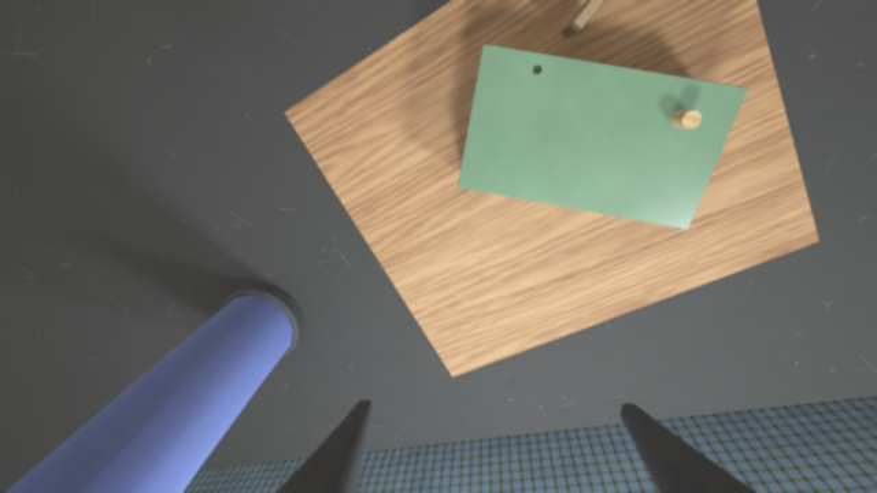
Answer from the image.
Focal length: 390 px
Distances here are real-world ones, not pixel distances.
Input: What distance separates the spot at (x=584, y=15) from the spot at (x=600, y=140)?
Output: 82 mm.
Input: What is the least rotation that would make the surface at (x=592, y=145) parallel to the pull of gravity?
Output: 90 degrees.
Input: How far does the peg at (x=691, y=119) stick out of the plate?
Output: 15 mm.
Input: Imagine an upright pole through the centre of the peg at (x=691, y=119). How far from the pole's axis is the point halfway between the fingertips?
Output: 157 mm.
